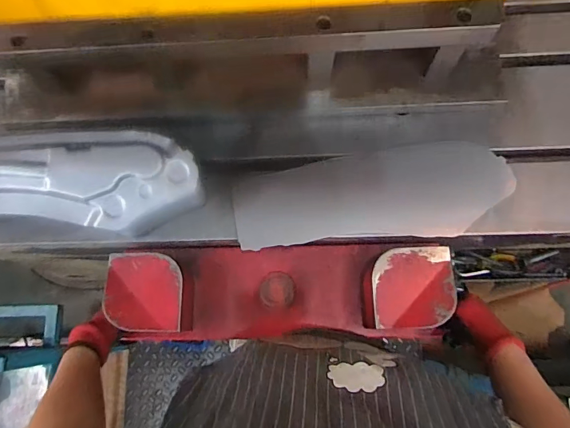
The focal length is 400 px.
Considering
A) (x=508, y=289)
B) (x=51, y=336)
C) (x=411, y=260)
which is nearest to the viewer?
(x=411, y=260)

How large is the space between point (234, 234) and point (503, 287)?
1.330 m

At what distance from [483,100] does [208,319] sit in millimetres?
592

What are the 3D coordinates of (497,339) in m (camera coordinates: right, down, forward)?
(0.289, 0.171, 0.564)

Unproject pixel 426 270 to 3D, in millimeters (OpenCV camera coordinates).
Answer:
(208, 83, 607)

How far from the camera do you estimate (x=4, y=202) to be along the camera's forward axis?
0.540 m

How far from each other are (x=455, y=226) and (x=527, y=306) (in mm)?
1292

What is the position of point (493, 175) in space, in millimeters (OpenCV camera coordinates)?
(337, -62, 670)

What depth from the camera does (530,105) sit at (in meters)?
0.697

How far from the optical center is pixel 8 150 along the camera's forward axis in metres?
0.534

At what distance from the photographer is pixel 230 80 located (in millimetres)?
661

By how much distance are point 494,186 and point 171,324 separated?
564 millimetres

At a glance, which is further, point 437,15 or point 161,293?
point 161,293

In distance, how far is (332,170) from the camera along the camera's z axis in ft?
2.321

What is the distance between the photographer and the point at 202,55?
63.4cm

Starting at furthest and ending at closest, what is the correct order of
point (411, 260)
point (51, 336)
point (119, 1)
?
1. point (51, 336)
2. point (411, 260)
3. point (119, 1)

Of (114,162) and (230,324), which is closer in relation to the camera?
(114,162)

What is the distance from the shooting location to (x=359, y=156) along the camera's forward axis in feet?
2.310

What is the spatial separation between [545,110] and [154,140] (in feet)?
2.098

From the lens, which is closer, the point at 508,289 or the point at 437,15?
the point at 437,15

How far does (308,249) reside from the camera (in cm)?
69.0

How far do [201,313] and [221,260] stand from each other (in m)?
0.097

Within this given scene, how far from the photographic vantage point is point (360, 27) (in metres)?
0.600
